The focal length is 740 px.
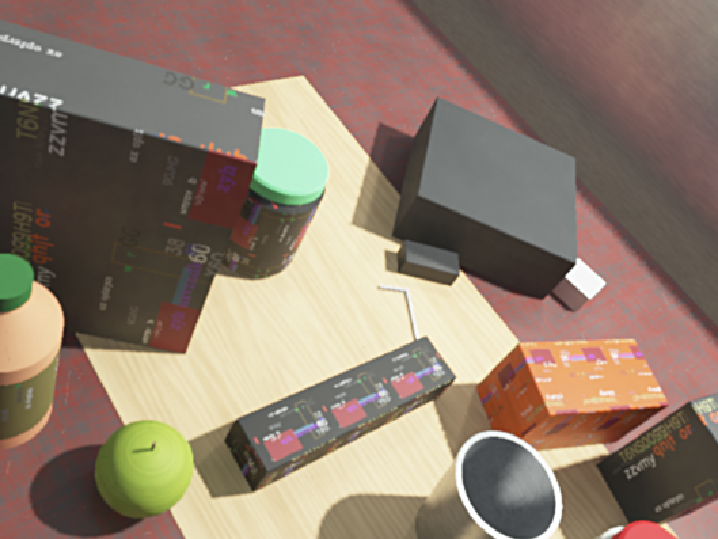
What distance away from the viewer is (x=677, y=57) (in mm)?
888

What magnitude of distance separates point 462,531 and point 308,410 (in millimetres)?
133

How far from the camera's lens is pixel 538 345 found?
0.613 m

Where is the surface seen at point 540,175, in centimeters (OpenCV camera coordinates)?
(19.1, -9.8, 78.5)

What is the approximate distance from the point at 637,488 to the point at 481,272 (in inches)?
9.57

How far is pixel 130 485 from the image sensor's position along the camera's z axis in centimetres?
44.7

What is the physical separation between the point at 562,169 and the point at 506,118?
167 mm

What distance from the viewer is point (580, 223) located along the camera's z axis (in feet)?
2.852

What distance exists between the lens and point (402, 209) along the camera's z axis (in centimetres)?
73.6

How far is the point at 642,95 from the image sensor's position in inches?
36.75

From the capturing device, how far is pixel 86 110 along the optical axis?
1.293ft

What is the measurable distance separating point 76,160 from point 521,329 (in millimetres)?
461

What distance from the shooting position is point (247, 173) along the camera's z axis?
0.424 meters

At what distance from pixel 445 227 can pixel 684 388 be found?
0.296 meters

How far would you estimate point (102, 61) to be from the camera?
0.422 meters

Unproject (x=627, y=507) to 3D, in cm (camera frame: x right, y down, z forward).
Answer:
(22.4, 19.8, 63.0)

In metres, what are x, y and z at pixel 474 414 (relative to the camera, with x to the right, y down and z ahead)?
(0.099, 0.124, 0.641)
